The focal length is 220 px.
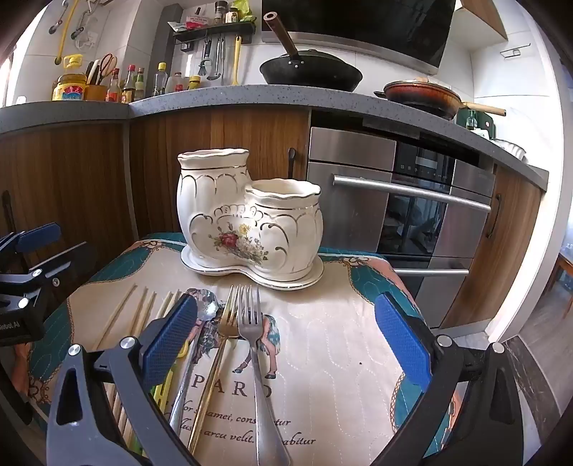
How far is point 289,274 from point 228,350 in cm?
10.3

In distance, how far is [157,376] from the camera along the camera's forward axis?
0.061 m

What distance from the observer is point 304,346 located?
0.180m

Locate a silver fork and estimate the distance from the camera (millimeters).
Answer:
(254, 344), 180 millimeters

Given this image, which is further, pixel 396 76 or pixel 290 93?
pixel 396 76

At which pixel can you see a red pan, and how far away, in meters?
(423,93), 0.515 meters

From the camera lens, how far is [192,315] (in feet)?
0.328

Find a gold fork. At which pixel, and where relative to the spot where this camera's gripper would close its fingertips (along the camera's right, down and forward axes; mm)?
(224,333), offset (-57, 57, 59)

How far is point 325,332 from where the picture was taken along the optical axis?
196 millimetres

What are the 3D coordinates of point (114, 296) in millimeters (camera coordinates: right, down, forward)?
(-208, 75, 204)

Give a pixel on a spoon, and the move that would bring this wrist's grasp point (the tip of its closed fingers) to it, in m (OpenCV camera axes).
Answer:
(206, 308), offset (-0.083, 0.042, 0.085)

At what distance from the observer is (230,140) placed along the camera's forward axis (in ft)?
1.458

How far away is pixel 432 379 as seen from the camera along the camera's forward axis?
0.152 feet

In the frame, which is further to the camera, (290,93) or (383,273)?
(290,93)

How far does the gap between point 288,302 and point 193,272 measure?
132 millimetres

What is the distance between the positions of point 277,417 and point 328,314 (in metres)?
0.124

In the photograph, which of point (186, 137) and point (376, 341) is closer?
point (376, 341)

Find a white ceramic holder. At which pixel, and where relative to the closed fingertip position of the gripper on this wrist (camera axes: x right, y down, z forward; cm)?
(251, 219), offset (-3.3, -5.2, 8.6)

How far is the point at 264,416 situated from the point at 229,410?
2.5 cm

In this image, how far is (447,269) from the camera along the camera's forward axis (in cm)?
54.6

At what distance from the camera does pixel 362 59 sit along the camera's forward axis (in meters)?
0.765

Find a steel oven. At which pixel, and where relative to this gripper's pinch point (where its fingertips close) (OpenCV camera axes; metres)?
[398, 201], offset (0.276, -0.118, 0.351)

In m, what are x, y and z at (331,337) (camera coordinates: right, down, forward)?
(0.046, 0.098, 0.190)
